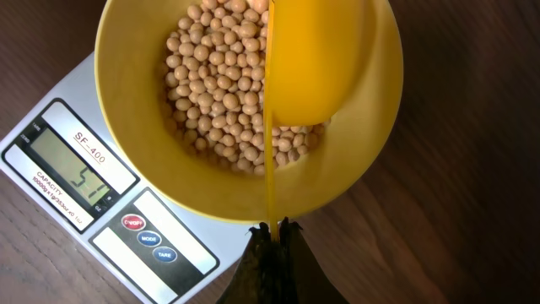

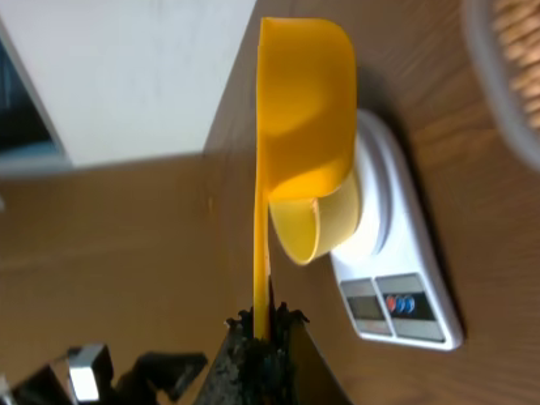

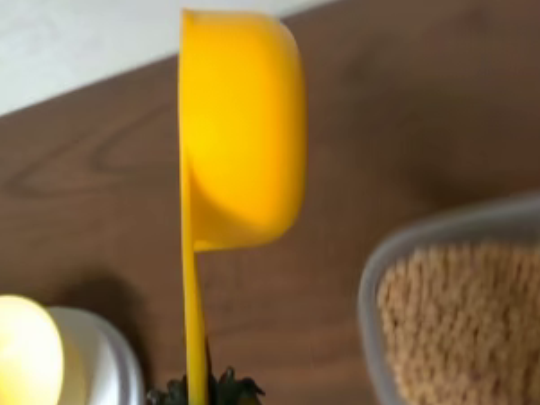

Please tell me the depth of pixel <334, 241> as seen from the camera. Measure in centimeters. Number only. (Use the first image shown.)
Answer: 20.4
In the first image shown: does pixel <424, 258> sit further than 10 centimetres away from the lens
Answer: yes
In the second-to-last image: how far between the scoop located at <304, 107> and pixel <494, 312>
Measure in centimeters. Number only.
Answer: 24.7
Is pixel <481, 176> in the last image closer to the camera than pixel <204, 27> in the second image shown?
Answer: yes
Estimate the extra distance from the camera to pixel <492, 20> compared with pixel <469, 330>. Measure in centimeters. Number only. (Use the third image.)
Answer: 18.7
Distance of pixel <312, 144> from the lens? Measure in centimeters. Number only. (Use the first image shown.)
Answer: 14.6
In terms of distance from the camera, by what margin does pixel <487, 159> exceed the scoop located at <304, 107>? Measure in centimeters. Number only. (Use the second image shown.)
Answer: 15.8
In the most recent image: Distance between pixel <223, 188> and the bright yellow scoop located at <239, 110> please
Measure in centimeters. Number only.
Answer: 1.5
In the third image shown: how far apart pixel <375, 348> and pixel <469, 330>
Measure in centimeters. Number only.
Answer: 4.7
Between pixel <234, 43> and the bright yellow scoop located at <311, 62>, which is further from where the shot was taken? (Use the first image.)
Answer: pixel <234, 43>
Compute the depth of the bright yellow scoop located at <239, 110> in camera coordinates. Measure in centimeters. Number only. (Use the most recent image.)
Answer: 11.2
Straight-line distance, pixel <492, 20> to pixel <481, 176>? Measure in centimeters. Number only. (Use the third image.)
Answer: 14.7
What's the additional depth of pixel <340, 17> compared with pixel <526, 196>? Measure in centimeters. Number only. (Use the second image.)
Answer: 15.7
